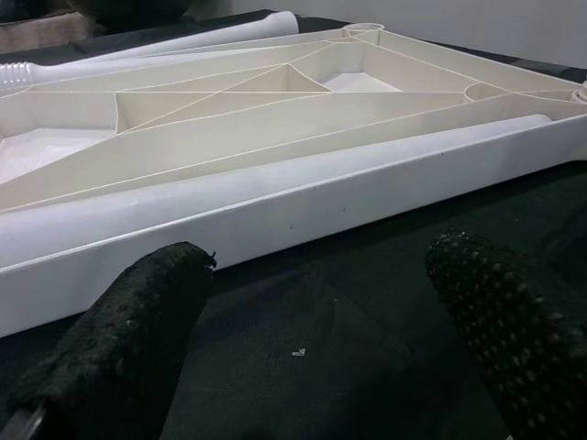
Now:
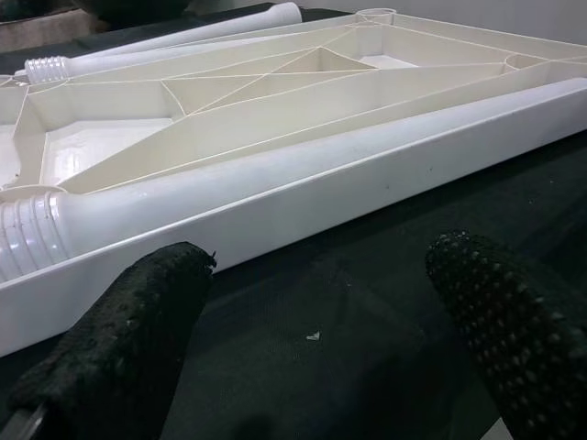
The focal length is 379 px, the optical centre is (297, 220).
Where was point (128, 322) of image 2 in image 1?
on the gripper
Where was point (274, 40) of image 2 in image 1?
[246, 55]
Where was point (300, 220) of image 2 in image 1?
hidden
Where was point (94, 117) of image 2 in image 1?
[51, 126]
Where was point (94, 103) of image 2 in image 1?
[52, 111]
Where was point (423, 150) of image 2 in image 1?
[343, 187]
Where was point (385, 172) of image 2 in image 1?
[300, 209]
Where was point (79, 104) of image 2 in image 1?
[36, 111]
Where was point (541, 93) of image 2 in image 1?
[486, 129]
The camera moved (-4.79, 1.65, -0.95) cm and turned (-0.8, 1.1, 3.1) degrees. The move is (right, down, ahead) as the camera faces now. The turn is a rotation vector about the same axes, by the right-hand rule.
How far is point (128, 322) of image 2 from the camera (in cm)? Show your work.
Same point in image 1: it moves with the camera, so can't triangulate
Estimated depth ≈ 6.1 cm
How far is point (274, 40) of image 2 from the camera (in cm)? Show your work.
Same point in image 1: (246, 55)
Lens distortion: small
Without the rotation = (246, 55) rotated by (0.8, -1.1, -3.1) degrees = (229, 51)
Parallax in x = 229 − 274 = -45 px
Pixels from centre = 229 − 297 = -68 px
Depth = (focal length × move right − pixels from centre × move ahead) ÷ parallax = (379 × (-4.79) − (-68) × (-0.95)) ÷ (-45) = (-1815.41 − 64.6) ÷ (-45) = -1880.01 ÷ (-45) = 41.8 cm
